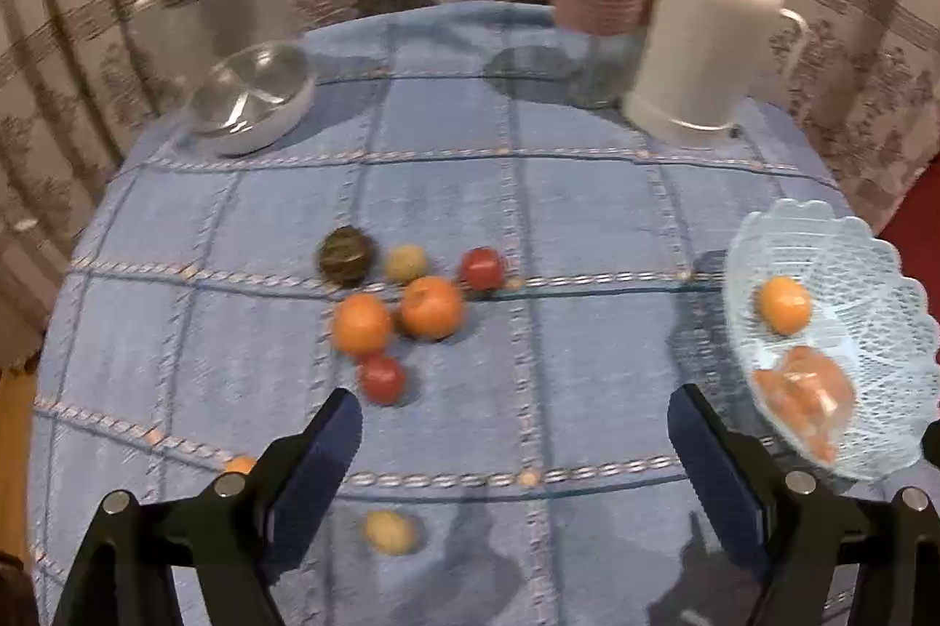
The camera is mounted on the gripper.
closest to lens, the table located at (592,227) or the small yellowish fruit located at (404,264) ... The small yellowish fruit.
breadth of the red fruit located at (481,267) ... 0.031 m.
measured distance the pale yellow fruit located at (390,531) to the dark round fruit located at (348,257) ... 0.176 m.
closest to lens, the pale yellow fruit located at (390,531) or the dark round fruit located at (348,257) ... The pale yellow fruit.
